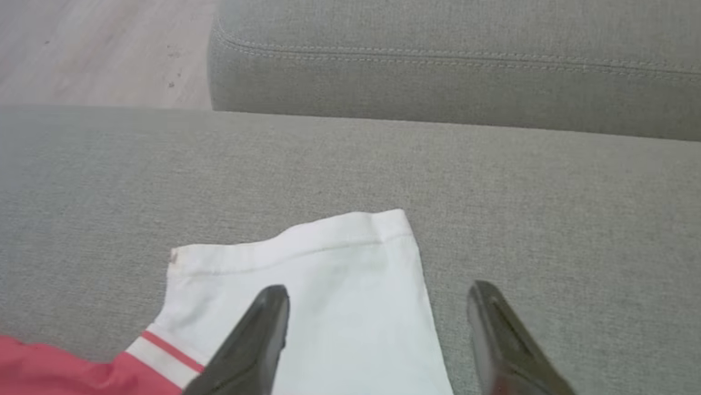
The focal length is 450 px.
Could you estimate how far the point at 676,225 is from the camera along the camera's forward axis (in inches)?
9.02

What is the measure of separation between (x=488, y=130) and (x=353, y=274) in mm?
147

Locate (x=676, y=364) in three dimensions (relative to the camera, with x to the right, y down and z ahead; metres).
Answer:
(0.144, 0.073, 0.182)

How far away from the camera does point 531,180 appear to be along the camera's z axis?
10.23 inches

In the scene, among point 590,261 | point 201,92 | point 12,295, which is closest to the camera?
point 590,261

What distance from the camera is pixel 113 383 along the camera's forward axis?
0.659 ft

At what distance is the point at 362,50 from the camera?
0.410m

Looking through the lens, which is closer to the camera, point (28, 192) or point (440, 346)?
point (440, 346)

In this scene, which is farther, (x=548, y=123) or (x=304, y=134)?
(x=548, y=123)

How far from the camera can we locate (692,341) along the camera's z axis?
187mm

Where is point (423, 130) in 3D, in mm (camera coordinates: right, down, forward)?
(49, -44, 307)

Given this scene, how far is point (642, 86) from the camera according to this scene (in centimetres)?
36.0

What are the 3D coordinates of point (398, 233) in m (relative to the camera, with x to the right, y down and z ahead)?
(0.026, 0.019, 0.237)

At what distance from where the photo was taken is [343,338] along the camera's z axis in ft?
0.670

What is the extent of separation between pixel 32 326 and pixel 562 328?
269 millimetres

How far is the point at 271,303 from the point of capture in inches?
3.85

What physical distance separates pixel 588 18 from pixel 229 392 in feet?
1.330

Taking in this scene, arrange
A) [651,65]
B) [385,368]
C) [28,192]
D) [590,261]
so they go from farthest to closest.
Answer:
[651,65] > [28,192] > [590,261] > [385,368]

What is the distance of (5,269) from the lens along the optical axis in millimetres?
261

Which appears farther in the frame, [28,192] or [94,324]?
[28,192]

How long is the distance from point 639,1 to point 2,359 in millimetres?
497

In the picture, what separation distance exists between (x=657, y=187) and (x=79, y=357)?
322mm

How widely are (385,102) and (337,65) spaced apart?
5.2cm
